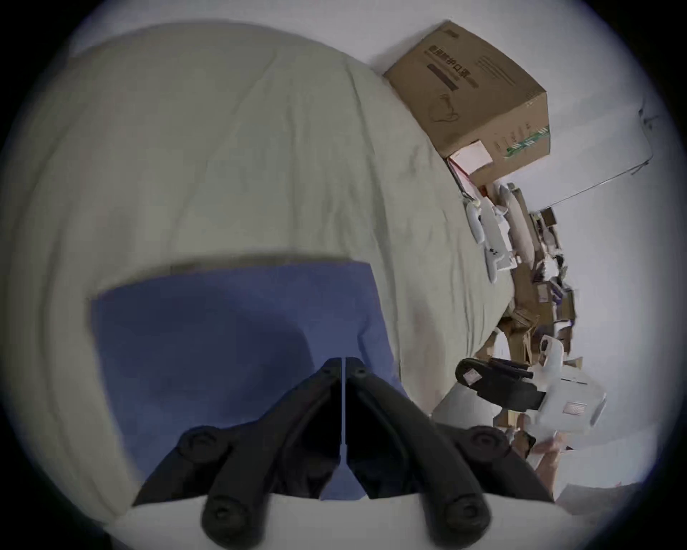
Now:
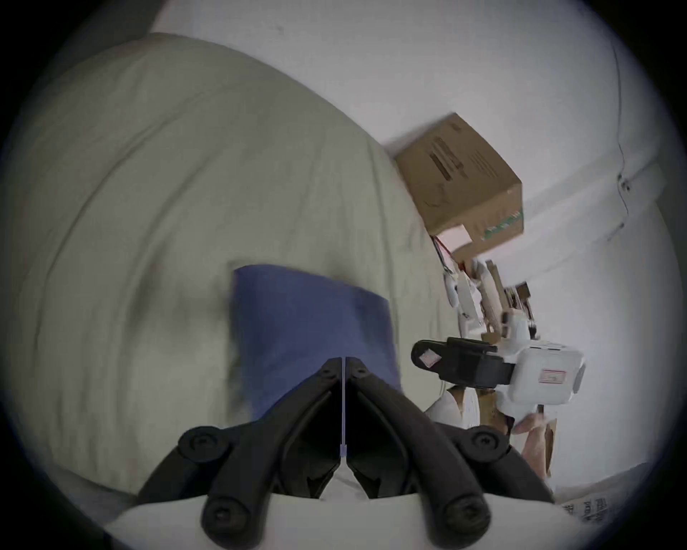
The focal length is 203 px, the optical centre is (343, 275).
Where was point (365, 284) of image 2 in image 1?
[332, 242]
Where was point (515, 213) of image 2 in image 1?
[540, 128]
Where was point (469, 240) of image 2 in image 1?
[490, 159]
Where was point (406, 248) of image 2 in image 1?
[407, 174]
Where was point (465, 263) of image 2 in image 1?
[486, 187]
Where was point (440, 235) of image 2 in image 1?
[454, 156]
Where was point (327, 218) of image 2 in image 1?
[256, 154]
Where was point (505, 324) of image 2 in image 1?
moved
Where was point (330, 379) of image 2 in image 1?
on the gripper
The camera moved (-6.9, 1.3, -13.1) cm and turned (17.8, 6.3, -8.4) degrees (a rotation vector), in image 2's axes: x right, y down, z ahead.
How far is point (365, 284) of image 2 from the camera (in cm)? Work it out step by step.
Match in image 1: (332, 242)
Lens distortion: small
Without the rotation = (332, 242) rotated by (-17.8, -6.3, 8.4) degrees = (310, 302)
Parallax in x = 310 − 365 = -55 px
Pixels from centre = 310 − 343 = -33 px
Depth = (focal length × move right − pixels from centre × move ahead) ÷ parallax = (203 × (-6.9) − (-33) × (-13.1)) ÷ (-55) = (-1400.7 − 432.3) ÷ (-55) = -1833 ÷ (-55) = 33.3 cm
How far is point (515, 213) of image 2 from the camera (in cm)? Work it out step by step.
Match in image 1: (540, 128)
Lens distortion: too large to triangulate
Depth by eye ≈ 72.7 cm
